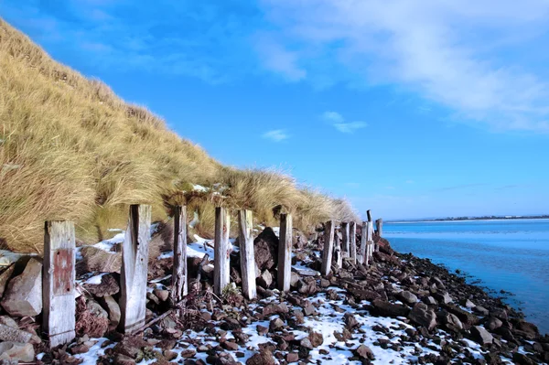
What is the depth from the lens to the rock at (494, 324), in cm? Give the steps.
Edges: (485, 323), (502, 323)
Physical span across the view ≈ 27.8 cm
Span in the image = 502 - 485 = 17 px
Focal length ≈ 370 px
Distance from the camera = focal length · physical span / span in the image = 370 · 27.8 / 17 = 605.1 cm
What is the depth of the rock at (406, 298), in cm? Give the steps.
Edges: (398, 291), (416, 302)
Physical span across the view ≈ 35.9 cm
Span in the image = √((416 - 398)² + (302 - 291)²) = 21 px
Distance from the camera = focal length · physical span / span in the image = 370 · 35.9 / 21 = 632.5 cm
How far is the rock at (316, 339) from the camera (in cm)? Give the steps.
Edges: (315, 331), (315, 347)
Physical span across the view ≈ 19.3 cm
Span in the image = 347 - 331 = 16 px
Distance from the camera = focal length · physical span / span in the image = 370 · 19.3 / 16 = 446.3 cm
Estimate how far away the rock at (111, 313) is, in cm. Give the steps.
Edges: (107, 295), (118, 324)
Physical span across the view ≈ 37.3 cm
Span in the image = √((118 - 107)² + (324 - 295)²) = 31 px
Distance from the camera = focal length · physical span / span in the image = 370 · 37.3 / 31 = 445.2 cm
